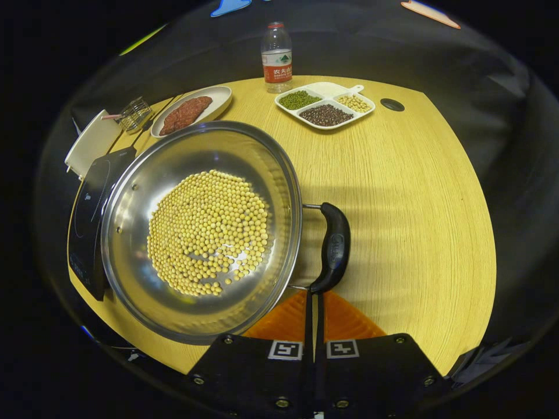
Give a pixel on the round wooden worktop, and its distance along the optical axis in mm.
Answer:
(404, 191), 195 mm

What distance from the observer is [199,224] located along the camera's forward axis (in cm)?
21.5

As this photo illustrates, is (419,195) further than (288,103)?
No

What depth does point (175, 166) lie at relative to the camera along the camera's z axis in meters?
0.241

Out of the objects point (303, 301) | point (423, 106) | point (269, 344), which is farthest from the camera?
point (423, 106)

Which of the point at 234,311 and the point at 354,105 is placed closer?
the point at 234,311

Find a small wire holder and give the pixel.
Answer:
(134, 113)

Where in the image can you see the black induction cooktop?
(86,215)

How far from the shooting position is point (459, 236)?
153mm

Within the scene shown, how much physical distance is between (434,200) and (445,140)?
0.569 ft

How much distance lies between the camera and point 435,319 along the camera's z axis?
0.386ft

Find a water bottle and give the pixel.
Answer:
(276, 55)

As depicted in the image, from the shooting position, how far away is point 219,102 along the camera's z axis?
0.351m

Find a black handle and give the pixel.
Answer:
(335, 248)

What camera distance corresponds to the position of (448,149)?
0.211 meters

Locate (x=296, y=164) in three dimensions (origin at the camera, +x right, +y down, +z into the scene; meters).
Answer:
(0.021, -0.068, 0.241)

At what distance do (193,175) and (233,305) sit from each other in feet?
0.657

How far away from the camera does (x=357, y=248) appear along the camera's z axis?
17.8 cm

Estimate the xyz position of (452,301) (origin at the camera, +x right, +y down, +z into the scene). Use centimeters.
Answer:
(19.8, 12.7, 12.0)

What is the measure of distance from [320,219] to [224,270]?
12.4cm

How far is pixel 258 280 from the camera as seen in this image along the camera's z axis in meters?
0.176

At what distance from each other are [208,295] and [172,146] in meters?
0.225
